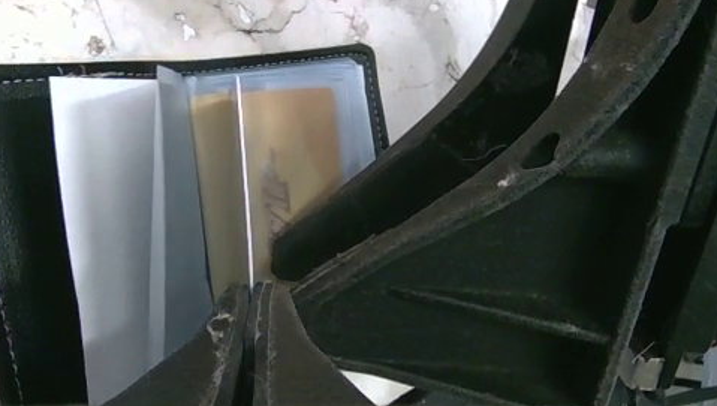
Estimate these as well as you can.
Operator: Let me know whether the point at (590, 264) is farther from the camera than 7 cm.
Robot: Yes
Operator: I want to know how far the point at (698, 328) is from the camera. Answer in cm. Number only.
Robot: 15.3
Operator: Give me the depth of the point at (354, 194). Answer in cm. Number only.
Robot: 18.7
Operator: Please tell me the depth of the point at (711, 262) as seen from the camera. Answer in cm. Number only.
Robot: 14.6
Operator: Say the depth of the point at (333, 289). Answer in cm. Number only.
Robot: 15.2
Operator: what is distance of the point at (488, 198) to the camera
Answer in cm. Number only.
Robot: 14.3
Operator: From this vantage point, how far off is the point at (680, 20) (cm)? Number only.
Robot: 12.3
